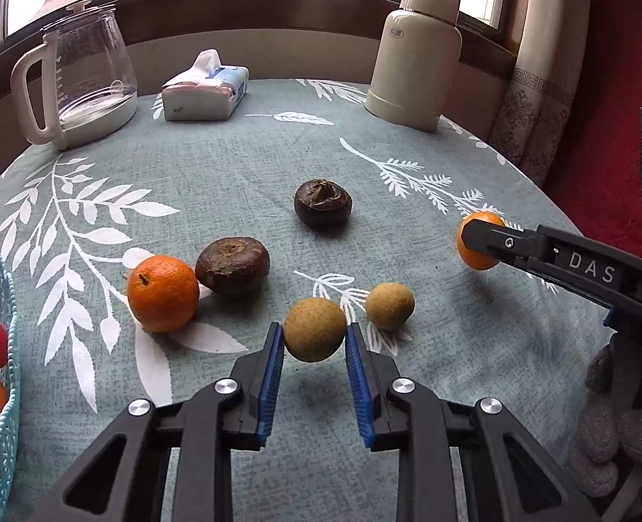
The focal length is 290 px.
Q1. How much more distant from the viewpoint is the point at (99, 250) than the tan fruit located at (314, 335)? (Unit: m)
A1. It's 0.05 m deeper.

Q2. Need to know if the point at (102, 294) is further from the camera than the point at (426, 196). Reply YES or NO.
A2. NO.

Q3. Estimate the distance from the camera to the point at (81, 161). (Unit: m)
A3. Around 0.23 m.

Q4. Is the point at (407, 439) less than 0.049 m away from where the picture was taken? Reply YES or NO.
A4. NO.

Q5. Range to the point at (294, 183)? (Unit: m)
A5. Somewhere near 0.24 m.

Q6. How far is the point at (237, 190) from me, looking through this camera? (Unit: m)
A6. Approximately 0.22 m.

Q7. Measure the straight-line distance from the point at (237, 190) to the tan fruit located at (314, 335). (Unit: m)
A7. Roughly 0.15 m in a straight line.

